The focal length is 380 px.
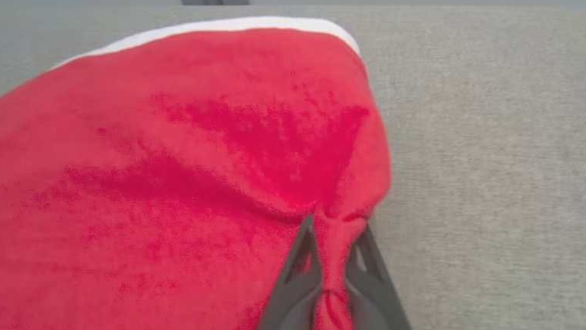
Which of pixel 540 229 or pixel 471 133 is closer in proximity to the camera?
pixel 540 229

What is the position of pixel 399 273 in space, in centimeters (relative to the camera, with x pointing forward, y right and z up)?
(13.9, 4.1, -4.1)

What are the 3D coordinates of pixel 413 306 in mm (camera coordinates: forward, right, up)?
(130, 43, -51)

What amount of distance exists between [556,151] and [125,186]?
0.624 feet

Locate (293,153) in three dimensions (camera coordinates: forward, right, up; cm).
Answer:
(14.6, 0.0, 0.5)

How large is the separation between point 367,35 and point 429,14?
0.053 metres

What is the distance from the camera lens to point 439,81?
0.208 meters

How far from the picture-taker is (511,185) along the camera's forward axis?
157 millimetres

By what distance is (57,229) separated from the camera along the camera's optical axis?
0.153m

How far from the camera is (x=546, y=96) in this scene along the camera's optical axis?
7.49 inches

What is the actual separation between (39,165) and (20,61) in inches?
5.99

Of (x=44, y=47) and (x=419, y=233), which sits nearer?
(x=419, y=233)

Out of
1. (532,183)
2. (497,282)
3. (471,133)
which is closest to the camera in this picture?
(497,282)

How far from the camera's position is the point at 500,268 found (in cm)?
13.4

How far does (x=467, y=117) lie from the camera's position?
7.33 inches

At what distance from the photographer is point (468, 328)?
123mm

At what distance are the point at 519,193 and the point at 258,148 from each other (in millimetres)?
112

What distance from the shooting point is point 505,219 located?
147mm

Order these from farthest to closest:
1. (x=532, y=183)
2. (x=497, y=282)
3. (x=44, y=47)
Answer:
(x=44, y=47)
(x=532, y=183)
(x=497, y=282)

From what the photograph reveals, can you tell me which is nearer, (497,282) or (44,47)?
(497,282)

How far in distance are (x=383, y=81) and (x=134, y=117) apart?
128 mm

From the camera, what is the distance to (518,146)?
171 mm

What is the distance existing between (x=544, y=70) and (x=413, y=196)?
0.397 feet
